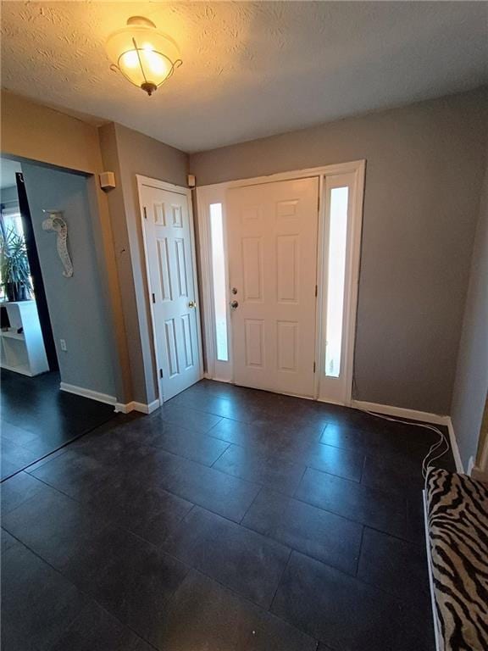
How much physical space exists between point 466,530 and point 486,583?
0.63 feet

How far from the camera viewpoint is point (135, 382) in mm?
2662

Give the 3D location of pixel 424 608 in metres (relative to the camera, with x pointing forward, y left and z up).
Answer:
(1.13, -0.72, -1.12)

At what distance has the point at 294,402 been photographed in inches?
110

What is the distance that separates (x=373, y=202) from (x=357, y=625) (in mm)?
2483

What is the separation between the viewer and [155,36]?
3.99 ft

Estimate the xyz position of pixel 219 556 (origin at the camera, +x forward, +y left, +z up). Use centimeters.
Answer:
(136, 12, -110)

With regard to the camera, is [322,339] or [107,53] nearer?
[107,53]

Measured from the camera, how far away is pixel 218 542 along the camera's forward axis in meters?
1.43

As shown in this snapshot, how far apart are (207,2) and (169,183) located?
165 centimetres

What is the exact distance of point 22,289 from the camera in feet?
12.4

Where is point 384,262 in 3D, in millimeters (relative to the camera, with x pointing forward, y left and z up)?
(2287, -1126, 507)

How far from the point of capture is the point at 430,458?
1951 millimetres

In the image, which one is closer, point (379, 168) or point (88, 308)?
point (379, 168)

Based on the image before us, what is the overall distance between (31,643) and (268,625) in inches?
34.9

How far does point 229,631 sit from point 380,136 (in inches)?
118

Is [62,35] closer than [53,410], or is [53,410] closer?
[62,35]

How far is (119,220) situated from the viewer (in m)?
2.33

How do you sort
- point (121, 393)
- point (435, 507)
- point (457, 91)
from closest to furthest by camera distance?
point (435, 507), point (457, 91), point (121, 393)

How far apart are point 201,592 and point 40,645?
0.60 m

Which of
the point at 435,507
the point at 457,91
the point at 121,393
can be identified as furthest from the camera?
the point at 121,393

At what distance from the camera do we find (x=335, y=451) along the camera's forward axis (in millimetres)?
2066

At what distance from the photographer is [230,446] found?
84.9 inches
